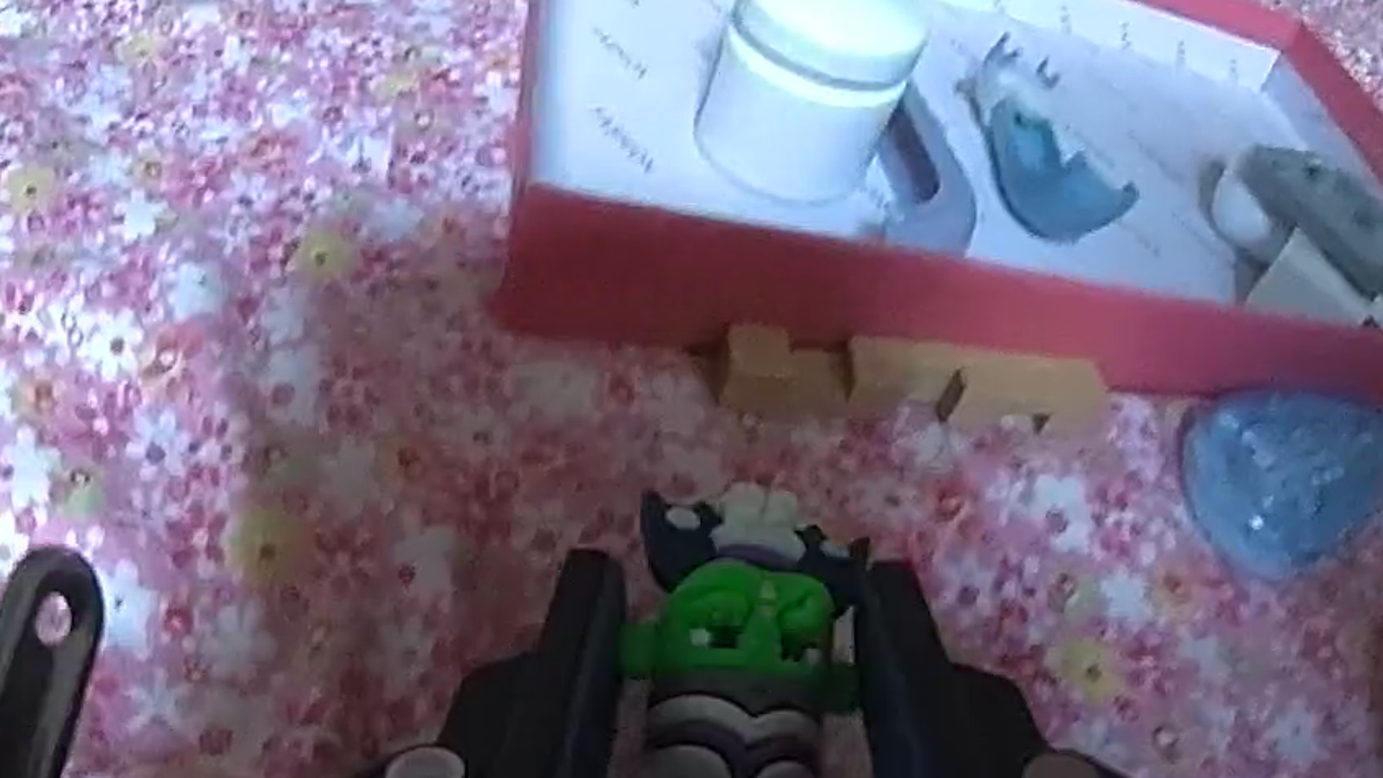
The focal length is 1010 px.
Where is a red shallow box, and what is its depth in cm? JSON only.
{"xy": [593, 267], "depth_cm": 16.4}
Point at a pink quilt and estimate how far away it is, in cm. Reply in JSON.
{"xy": [112, 105], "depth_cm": 18.9}
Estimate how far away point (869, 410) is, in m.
0.18
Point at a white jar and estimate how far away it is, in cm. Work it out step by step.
Pixel: (820, 46)
Endpoints: (721, 46), (898, 106)
Apparent size = √((898 - 721)² + (106 - 46)²) = 187 px
Actual size ≈ 3.8 cm
Depth = focal length × actual size / apparent size = 1010 × 3.8 / 187 = 20.5 cm
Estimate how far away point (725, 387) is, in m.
0.17
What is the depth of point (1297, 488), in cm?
18.2
